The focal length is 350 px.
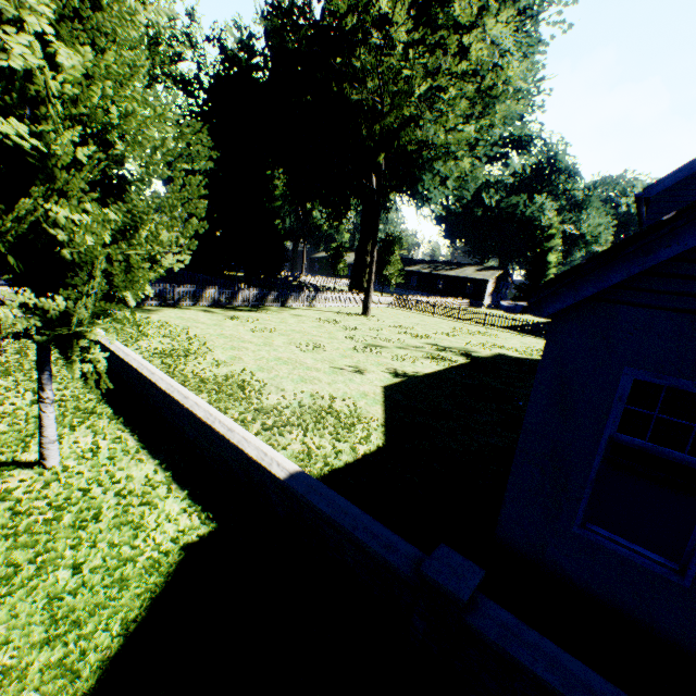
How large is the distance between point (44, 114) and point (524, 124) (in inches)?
2147

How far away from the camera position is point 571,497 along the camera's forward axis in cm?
418

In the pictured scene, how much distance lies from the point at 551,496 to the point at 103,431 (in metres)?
7.29

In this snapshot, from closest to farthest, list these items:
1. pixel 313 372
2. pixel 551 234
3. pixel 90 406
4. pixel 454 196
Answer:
1. pixel 90 406
2. pixel 313 372
3. pixel 454 196
4. pixel 551 234

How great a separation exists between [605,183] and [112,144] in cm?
8262

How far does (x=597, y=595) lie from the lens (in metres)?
4.09

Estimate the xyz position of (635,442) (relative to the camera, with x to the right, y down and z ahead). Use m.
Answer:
(3.09, 1.01, 3.74)

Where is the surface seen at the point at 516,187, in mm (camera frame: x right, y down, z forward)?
(30417, -29039, 63000)

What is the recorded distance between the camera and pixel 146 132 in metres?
4.46

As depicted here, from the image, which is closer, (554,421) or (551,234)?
(554,421)

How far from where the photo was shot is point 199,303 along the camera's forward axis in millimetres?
22594

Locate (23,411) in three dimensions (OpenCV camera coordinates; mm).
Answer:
(-6322, 1239, 6777)

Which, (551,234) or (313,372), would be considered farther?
(551,234)

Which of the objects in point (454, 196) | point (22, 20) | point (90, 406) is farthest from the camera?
point (454, 196)

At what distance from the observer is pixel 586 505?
4.12 metres

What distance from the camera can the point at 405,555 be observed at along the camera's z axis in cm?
345

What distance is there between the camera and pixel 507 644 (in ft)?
9.05

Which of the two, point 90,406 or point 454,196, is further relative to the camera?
point 454,196

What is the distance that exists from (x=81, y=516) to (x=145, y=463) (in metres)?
1.29

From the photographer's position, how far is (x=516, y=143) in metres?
44.3

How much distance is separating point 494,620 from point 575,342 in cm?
295

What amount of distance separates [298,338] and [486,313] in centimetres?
2063

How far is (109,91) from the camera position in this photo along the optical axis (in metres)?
3.92
